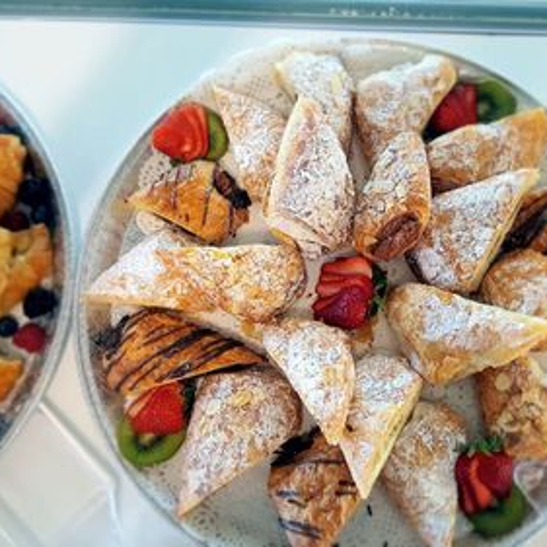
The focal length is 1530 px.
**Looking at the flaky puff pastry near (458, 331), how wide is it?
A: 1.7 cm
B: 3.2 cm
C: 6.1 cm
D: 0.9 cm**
C

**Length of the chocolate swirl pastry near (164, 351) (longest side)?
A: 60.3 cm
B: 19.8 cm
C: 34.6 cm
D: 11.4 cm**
D

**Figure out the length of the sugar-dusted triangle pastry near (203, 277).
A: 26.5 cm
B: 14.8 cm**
B

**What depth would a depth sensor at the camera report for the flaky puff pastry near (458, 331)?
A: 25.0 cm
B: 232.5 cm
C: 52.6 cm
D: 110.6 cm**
D

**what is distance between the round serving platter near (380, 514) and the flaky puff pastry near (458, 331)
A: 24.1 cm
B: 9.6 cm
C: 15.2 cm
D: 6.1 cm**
C

